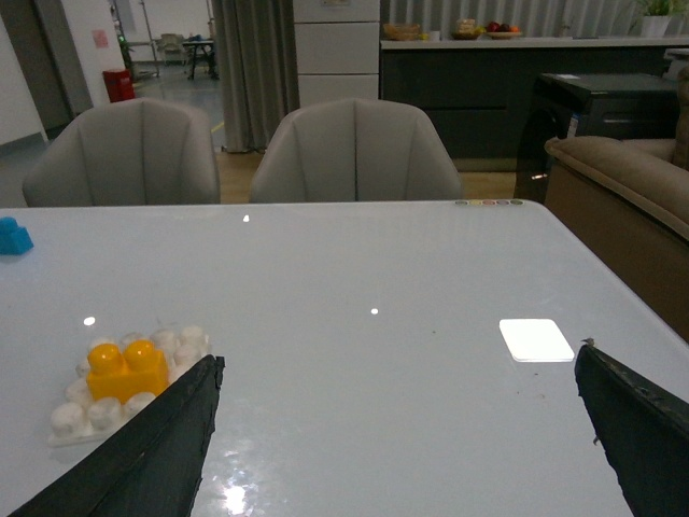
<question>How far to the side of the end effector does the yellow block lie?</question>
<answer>I need to move sideways to line up with the yellow block, and the move is 0.215m left.</answer>
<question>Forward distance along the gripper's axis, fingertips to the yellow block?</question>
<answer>Along the gripper's pointing direction, the yellow block lies ahead of the fingertips by 0.211m.</answer>
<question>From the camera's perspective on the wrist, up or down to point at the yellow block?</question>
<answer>In the wrist camera image, pointing straight at the yellow block requires the gripper to move down.</answer>
